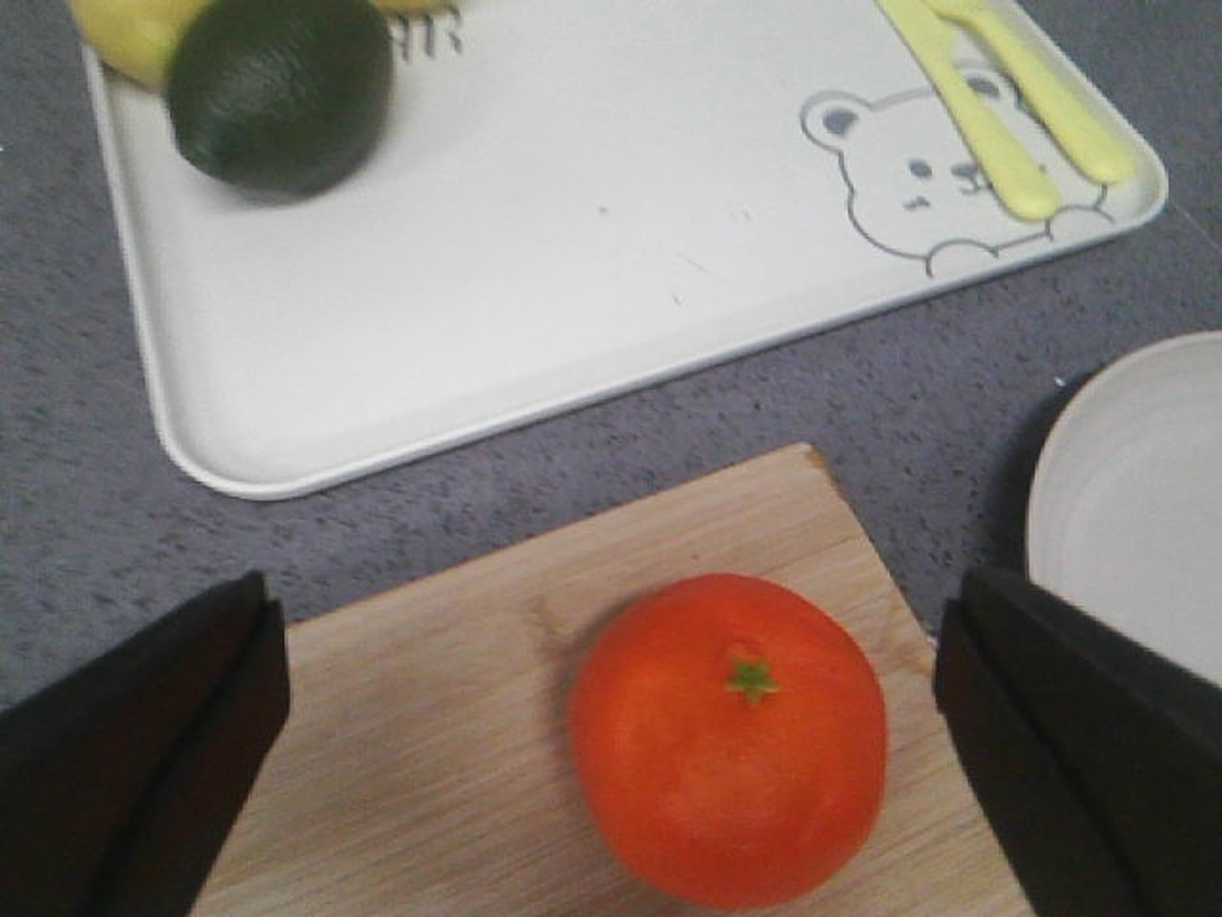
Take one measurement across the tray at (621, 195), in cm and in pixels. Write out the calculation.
Physical span ~ 38.0 cm
Edges: (131, 284), (1140, 139)
Span in the image = sqrt((1140 - 131)**2 + (284 - 139)**2) = 1019 px
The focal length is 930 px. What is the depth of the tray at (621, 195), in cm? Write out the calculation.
Distance from the camera = focal length * physical span / span in the image = 930 * 38.0 / 1019 = 34.7 cm
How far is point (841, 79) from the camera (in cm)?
39.7
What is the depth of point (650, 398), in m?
0.312
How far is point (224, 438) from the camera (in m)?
0.285
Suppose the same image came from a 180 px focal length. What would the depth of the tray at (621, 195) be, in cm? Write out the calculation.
Distance from the camera = focal length * physical span / span in the image = 180 * 38.0 / 1019 = 6.7 cm
